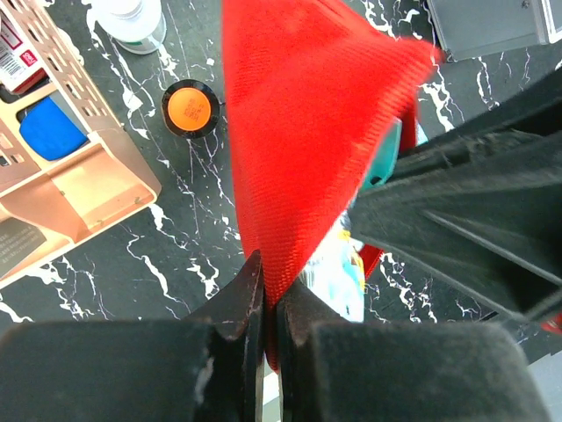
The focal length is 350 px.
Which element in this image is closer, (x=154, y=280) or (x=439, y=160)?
(x=439, y=160)

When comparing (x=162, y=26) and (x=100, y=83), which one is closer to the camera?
(x=162, y=26)

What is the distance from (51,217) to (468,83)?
1.416 ft

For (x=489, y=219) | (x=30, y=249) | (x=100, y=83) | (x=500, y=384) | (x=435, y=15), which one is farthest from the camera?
(x=435, y=15)

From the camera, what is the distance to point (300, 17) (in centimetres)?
11.8

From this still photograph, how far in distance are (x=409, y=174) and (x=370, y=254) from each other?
50 mm

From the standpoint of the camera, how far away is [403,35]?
0.344 meters

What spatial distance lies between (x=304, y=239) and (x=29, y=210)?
0.257m

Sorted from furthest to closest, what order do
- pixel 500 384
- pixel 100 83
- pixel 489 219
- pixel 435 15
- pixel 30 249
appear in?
pixel 435 15
pixel 100 83
pixel 30 249
pixel 489 219
pixel 500 384

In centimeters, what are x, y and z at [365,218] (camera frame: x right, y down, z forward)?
(3.5, 0.2, 13.1)

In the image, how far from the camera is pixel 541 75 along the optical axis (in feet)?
1.270

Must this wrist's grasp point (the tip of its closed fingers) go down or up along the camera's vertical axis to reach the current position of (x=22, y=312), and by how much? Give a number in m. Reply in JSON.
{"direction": "down", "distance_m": 0.082}

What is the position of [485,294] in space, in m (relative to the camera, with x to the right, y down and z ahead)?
(0.078, 0.030, 0.126)

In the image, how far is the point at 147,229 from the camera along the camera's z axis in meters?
0.347

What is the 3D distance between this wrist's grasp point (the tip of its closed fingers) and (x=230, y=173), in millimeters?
212

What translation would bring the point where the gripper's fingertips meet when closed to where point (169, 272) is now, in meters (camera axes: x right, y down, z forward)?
(-0.110, 0.043, 0.215)

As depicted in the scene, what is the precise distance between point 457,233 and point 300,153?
0.069 meters

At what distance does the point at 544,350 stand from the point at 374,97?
2.047 feet

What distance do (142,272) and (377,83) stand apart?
1.086ft

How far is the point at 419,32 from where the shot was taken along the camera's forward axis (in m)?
0.346

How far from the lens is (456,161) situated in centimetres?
12.2

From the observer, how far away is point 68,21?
0.286m

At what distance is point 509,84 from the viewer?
38.3 centimetres

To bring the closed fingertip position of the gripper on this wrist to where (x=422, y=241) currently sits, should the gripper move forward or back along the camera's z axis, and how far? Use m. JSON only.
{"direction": "back", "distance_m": 0.019}

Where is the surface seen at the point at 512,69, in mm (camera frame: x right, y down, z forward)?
(264, -159, 378)

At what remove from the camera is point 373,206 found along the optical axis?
4.96 inches

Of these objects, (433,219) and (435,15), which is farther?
(435,15)
